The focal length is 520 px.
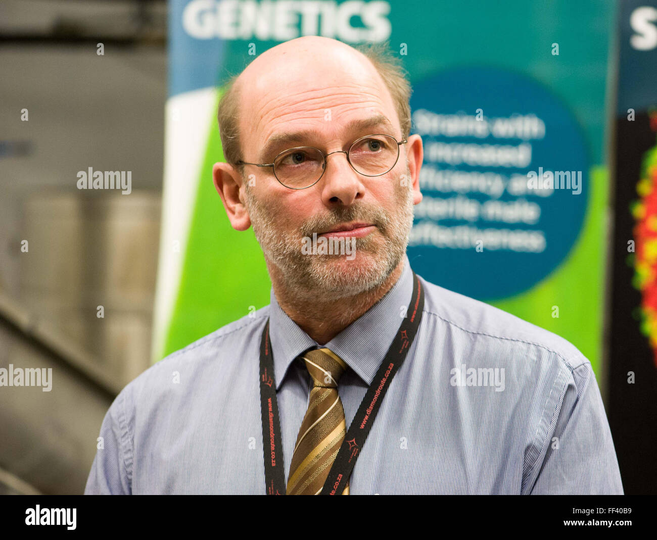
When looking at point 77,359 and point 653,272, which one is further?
point 77,359

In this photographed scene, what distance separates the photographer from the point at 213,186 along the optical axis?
208cm

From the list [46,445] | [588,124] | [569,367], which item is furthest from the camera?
[46,445]

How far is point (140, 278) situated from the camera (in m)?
2.60

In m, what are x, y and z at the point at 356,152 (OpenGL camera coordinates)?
(0.08, 0.31, -1.39)

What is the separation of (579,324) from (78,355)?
2.29 metres

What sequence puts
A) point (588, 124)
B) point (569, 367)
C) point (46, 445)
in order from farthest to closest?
point (46, 445), point (588, 124), point (569, 367)

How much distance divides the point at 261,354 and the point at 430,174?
100 centimetres

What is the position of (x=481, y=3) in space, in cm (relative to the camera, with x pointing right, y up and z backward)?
(60, 105, -204)

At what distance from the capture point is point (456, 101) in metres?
2.04

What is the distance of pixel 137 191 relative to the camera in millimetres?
2672

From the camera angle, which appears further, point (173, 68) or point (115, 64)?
point (115, 64)

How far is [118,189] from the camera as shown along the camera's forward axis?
9.52ft

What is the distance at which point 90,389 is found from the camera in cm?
253

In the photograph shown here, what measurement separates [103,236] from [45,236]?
0.99 feet

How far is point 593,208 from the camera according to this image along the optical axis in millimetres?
2035

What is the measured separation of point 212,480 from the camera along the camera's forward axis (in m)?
1.44

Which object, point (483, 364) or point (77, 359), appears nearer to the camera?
point (483, 364)

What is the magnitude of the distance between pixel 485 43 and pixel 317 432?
1.61 meters

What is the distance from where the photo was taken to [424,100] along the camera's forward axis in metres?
2.04

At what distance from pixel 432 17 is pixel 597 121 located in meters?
0.77

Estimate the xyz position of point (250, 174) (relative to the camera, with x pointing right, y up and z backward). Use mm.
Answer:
(-227, 279, -1511)

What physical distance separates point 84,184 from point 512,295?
2.25 metres
